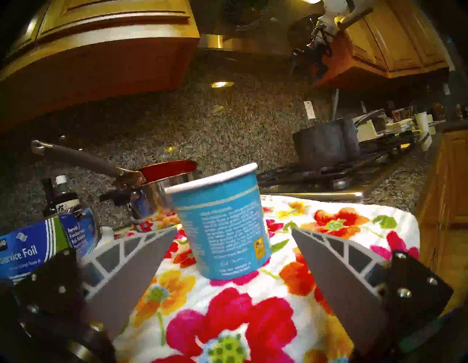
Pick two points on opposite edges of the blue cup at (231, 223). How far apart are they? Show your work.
Actual span ≈ 6.5 cm
Edges: (187, 236), (262, 215)
Apparent span = √((262 - 187)² + (236 - 215)²) = 78 px
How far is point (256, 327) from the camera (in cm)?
8.6
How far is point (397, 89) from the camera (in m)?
1.50
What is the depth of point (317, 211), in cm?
21.3
